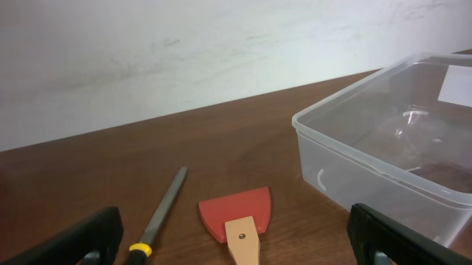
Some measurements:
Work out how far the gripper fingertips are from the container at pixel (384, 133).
392 millimetres
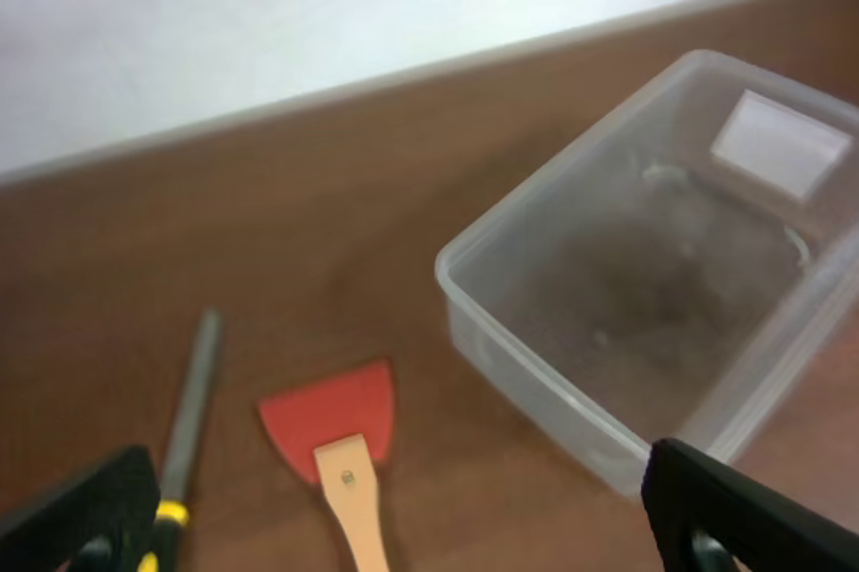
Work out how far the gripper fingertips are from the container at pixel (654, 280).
381 millimetres
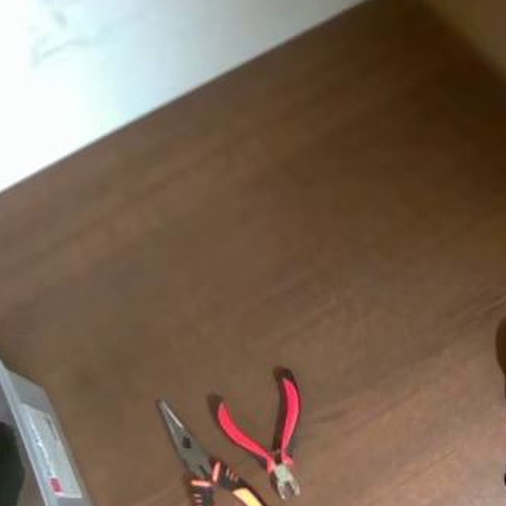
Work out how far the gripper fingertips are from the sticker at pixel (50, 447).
383 millimetres
